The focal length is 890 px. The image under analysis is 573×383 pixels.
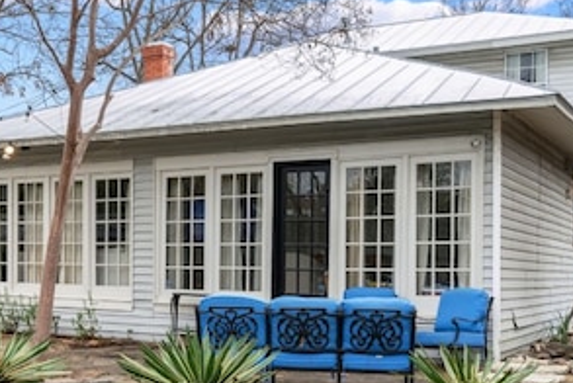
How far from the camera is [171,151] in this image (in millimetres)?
12063

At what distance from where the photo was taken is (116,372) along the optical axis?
911cm

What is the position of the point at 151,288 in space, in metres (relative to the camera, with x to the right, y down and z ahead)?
(-1.87, 1.34, 12.09)

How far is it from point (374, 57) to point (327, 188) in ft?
10.6

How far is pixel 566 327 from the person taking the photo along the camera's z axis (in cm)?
1293

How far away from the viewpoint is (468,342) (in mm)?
8747

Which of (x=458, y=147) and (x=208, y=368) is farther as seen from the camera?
(x=458, y=147)

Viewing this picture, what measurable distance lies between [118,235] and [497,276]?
213 inches

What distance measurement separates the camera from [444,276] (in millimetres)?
10226

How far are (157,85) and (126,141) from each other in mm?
2953

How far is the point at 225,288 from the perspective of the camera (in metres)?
11.5

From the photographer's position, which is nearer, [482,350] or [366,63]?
[482,350]

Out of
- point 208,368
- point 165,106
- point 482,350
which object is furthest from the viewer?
point 165,106

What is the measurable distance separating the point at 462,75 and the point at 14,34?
5.92m

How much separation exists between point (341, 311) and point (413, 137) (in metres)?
3.61

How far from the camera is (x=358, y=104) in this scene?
10367 millimetres

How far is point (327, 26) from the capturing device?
35.9ft

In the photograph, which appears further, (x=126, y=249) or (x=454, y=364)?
(x=126, y=249)

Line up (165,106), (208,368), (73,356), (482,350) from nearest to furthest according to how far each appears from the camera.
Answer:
(208,368) → (482,350) → (73,356) → (165,106)

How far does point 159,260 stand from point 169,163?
135cm

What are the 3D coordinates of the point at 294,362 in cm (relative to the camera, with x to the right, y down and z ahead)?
(7, 149, 764)

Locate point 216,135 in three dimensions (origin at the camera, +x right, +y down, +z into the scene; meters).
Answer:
(-0.93, -0.73, 11.72)

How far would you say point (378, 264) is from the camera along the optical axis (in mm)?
10534
